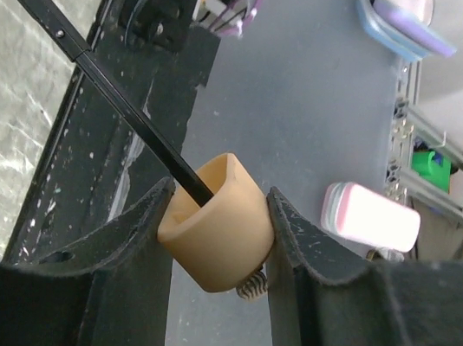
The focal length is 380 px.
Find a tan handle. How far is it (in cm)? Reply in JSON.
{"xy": [216, 237], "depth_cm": 10.7}
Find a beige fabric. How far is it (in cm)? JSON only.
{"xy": [447, 241], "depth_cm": 77.8}
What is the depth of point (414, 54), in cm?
65.0
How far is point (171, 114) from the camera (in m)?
0.39
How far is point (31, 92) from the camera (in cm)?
31.5
